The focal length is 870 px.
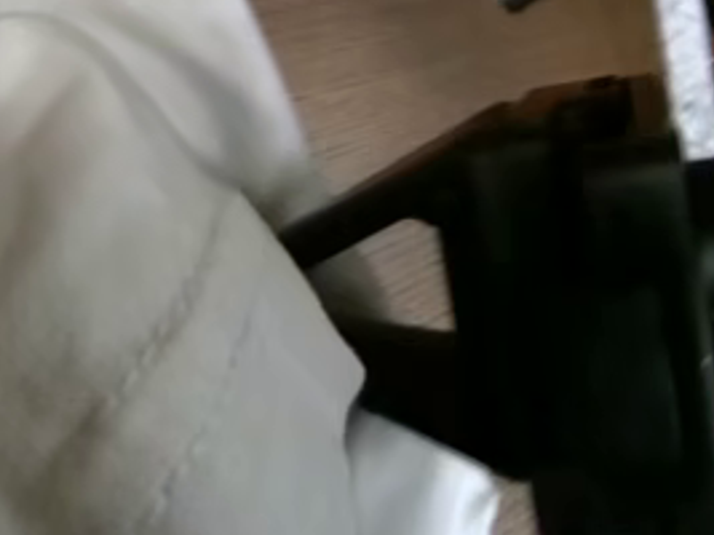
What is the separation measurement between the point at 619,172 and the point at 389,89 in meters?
0.14

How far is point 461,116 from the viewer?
10.82 inches

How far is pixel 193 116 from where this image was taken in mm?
209

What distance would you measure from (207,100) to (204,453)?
0.13 metres

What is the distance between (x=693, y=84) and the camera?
146 millimetres

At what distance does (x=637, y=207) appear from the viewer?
127 mm

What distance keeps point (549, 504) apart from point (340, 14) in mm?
156

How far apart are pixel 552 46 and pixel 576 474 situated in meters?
0.21

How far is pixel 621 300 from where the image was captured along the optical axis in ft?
0.43

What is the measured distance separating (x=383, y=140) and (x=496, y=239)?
110 millimetres

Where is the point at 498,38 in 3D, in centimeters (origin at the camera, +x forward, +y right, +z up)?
(29.2, 4.6, 7.6)

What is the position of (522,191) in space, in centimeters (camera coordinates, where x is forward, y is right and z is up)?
(14.7, 2.7, 1.3)

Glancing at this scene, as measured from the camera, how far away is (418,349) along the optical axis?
17.8 centimetres

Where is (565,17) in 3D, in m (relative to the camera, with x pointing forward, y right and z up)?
(0.317, 0.074, 0.090)

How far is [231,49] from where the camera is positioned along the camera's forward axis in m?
0.22

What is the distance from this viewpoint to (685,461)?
13.0cm

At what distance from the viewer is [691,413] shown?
12.9cm

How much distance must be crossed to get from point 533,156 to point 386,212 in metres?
0.03
